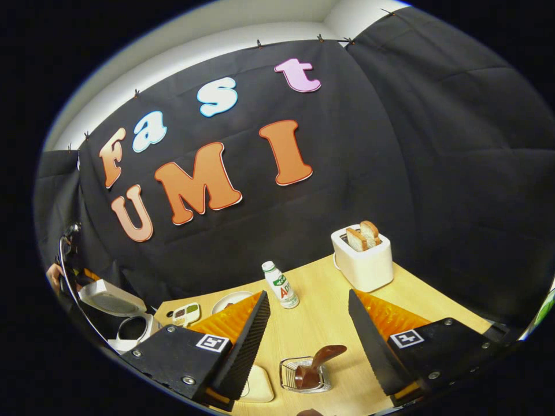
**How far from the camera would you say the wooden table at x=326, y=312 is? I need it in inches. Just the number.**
17.4

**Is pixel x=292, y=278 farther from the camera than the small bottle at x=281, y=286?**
Yep

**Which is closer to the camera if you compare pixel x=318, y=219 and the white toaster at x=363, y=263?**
white toaster at x=363, y=263

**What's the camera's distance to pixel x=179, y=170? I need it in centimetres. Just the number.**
75.2

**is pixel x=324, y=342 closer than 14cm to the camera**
Nope

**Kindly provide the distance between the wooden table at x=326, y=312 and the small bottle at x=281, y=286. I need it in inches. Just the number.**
6.3

